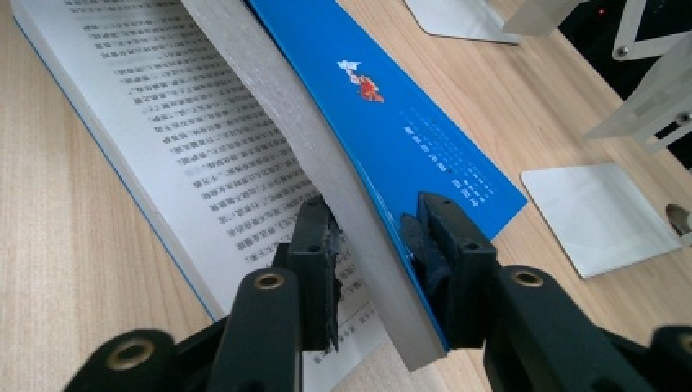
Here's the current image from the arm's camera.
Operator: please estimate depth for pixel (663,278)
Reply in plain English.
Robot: As far as I can tell, pixel (663,278) is 10.1 inches from the camera.
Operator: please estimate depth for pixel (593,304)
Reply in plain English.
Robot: As far as I can tell, pixel (593,304) is 8.6 inches from the camera.
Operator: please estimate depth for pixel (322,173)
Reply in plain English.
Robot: As far as I can tell, pixel (322,173) is 3.7 inches from the camera.
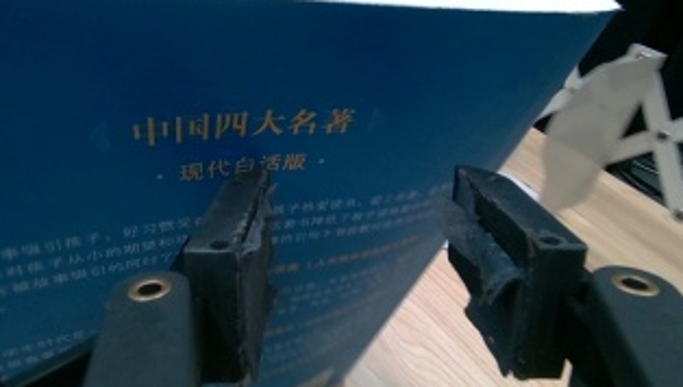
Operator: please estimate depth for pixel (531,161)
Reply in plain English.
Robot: As far as I can tell, pixel (531,161) is 19.8 inches from the camera.
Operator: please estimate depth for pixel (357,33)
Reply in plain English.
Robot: As far as I can tell, pixel (357,33) is 3.9 inches from the camera.
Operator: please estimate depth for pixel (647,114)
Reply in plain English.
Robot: As far as I can tell, pixel (647,114) is 14.1 inches from the camera.
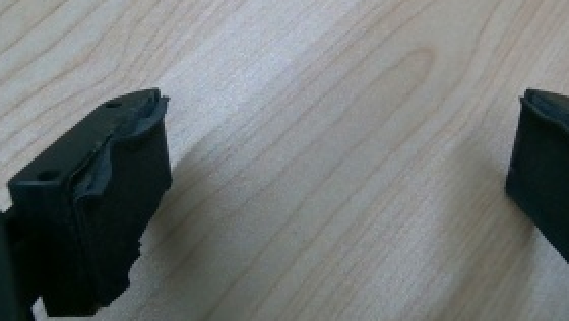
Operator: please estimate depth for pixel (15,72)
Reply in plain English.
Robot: As far as I can tell, pixel (15,72) is 4.5 inches from the camera.
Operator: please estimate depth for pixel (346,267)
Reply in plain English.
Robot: As far as I can tell, pixel (346,267) is 3.7 inches from the camera.
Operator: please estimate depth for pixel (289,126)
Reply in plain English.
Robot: As far as I can tell, pixel (289,126) is 4.2 inches from the camera.
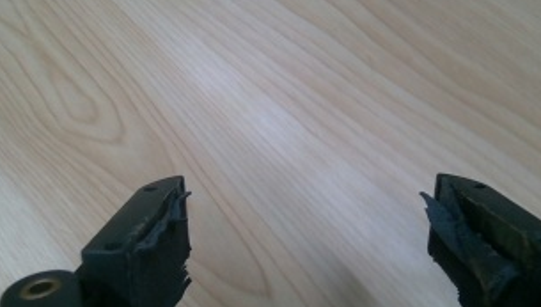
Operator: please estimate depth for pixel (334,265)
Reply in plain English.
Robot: As far as I can tell, pixel (334,265) is 5.0 inches from the camera.
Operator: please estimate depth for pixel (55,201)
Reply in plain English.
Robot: As far as I can tell, pixel (55,201) is 5.1 inches from the camera.
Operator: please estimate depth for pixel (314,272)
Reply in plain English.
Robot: As far as I can tell, pixel (314,272) is 5.0 inches from the camera.
